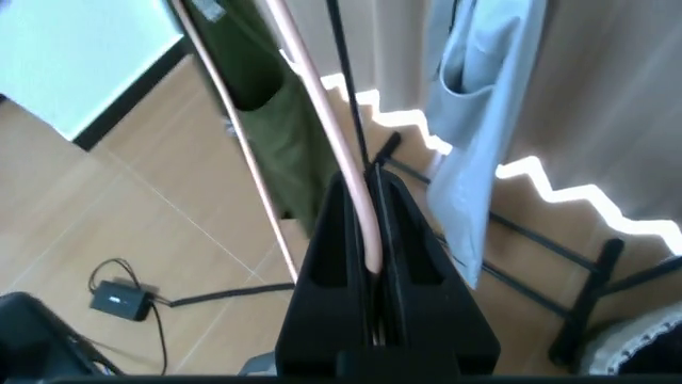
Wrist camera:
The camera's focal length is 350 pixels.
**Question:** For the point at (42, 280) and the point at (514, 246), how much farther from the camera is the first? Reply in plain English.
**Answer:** Estimated 34.9 cm.

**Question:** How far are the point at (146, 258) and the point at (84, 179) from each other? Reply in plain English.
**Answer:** Best guess: 55.2 cm.

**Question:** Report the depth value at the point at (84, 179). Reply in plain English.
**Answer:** It's roughly 153.7 cm from the lens.

